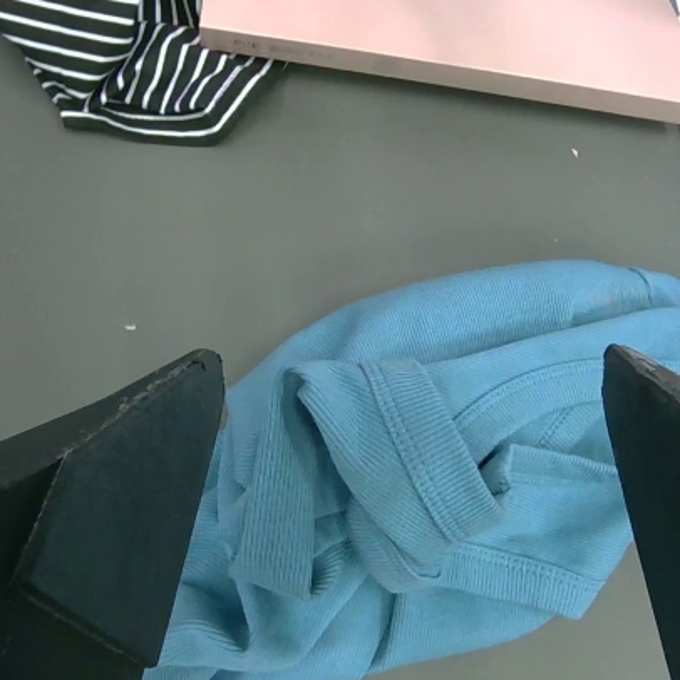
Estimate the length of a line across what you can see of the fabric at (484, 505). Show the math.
Actual size ≈ 15.3 cm
Opposite edges: (428, 282), (517, 636)
Size in the image = sqrt((517 - 428)^2 + (636 - 282)^2) = 365 px
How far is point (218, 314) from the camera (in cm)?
30.8
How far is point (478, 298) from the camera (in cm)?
29.3
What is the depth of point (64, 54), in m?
0.313
